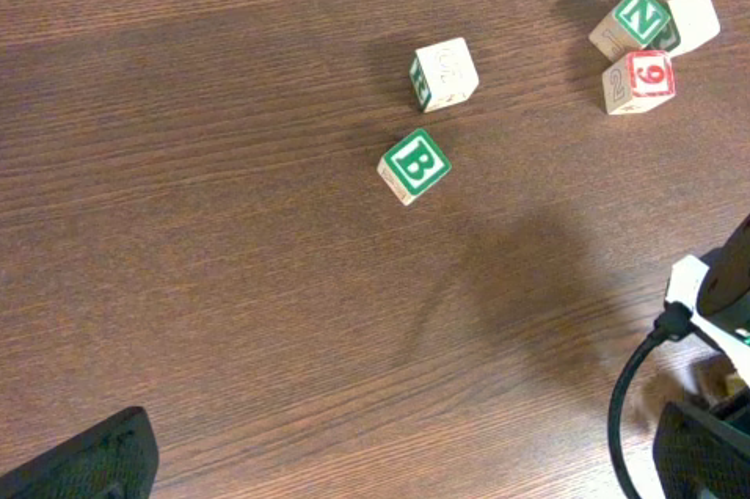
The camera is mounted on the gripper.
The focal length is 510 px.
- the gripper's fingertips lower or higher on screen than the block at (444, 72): lower
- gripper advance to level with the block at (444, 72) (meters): 0.24
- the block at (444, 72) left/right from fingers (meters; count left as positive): -0.02
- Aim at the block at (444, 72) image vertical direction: up
